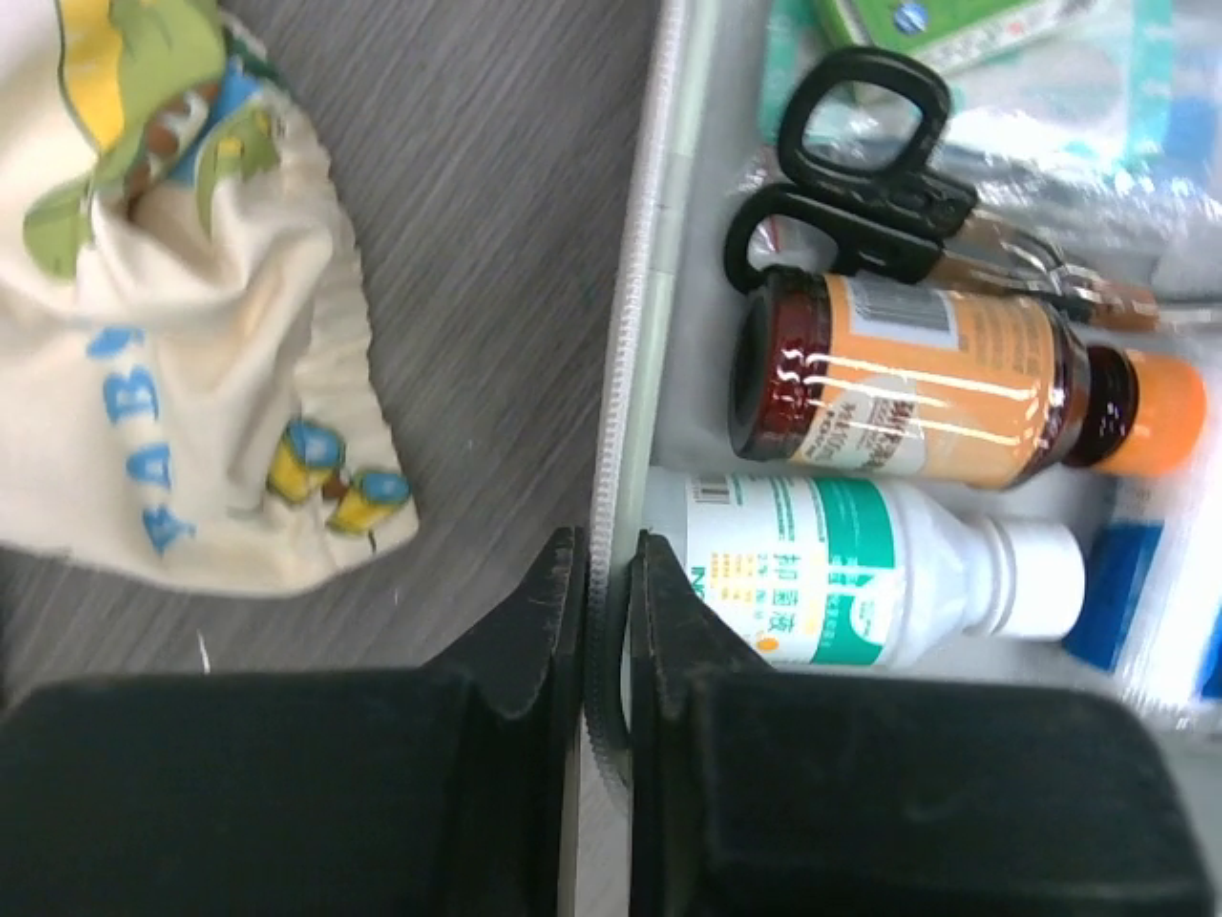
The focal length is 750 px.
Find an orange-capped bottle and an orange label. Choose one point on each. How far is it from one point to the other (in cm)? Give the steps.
Orange-capped bottle: pixel (875, 377), depth ≈ 15.2 cm
Orange label: pixel (940, 377), depth ≈ 15.3 cm
Difference in the image plane ≈ 1.4 cm
Depth difference = 15.3 - 15.2 = 0.1 cm
Total distance = sqrt(difference in the image plane^2 + depth difference^2) = sqrt(1.4^2 + 0.1^2) = 1.4 cm
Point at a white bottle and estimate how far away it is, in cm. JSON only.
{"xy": [829, 572], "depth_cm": 15.6}
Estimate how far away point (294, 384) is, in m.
0.173
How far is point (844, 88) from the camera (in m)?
0.159
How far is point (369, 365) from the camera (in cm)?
20.2
